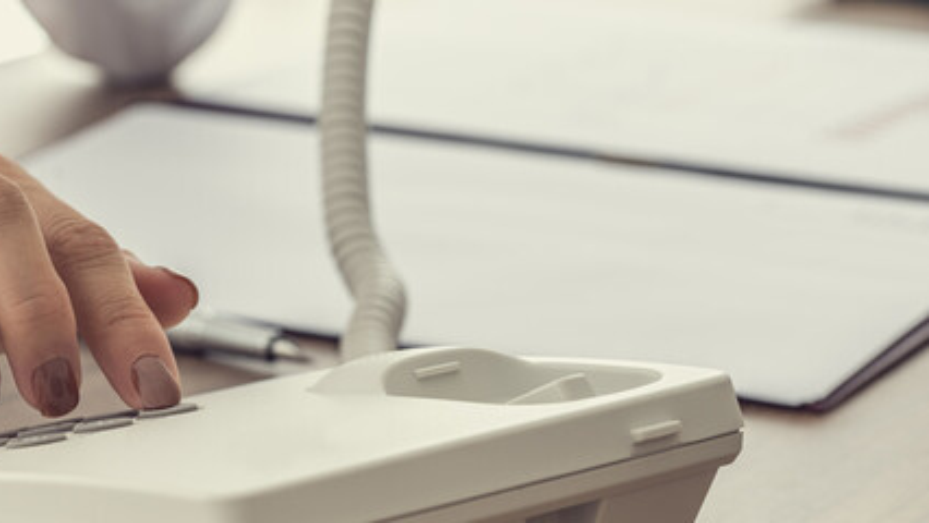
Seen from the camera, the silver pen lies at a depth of 1040 mm.
